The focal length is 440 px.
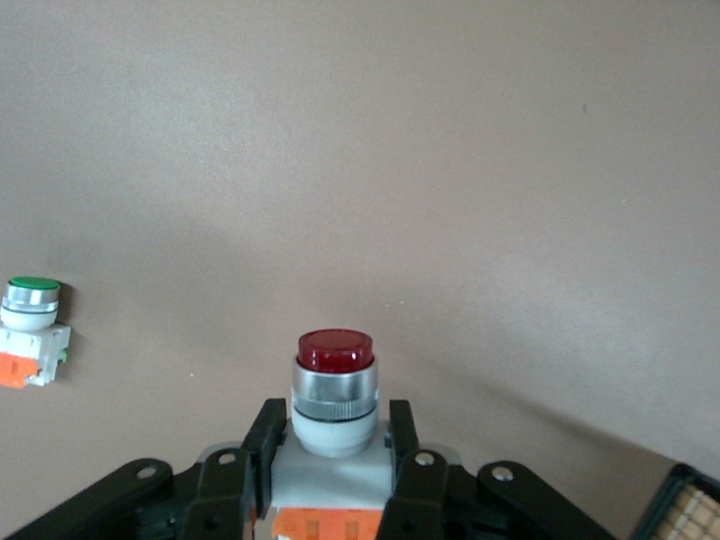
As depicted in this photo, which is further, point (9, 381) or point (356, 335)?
point (9, 381)

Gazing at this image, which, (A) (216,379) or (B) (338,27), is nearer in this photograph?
(B) (338,27)

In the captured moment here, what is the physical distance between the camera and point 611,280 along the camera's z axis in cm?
29.6

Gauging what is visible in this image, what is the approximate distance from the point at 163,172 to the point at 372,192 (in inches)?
5.24

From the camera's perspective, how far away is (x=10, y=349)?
0.255 metres

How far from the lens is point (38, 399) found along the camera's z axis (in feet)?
0.943

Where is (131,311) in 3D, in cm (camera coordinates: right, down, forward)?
(-15.2, 2.4, 28.3)

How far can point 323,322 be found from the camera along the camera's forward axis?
29.0cm

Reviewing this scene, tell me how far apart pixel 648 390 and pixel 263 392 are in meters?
0.269

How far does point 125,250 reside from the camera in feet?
0.914

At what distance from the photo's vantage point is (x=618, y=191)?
28.9 centimetres

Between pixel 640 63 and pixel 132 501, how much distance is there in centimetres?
35.0

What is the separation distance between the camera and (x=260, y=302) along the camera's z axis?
0.286 metres

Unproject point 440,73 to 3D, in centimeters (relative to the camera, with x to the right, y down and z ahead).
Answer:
(4.9, -12.8, 27.5)

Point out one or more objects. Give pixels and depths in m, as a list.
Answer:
- red button (334,381): 0.128 m

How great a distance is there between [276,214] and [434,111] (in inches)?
4.75

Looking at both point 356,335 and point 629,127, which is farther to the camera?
point 629,127

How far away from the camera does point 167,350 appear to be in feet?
0.943
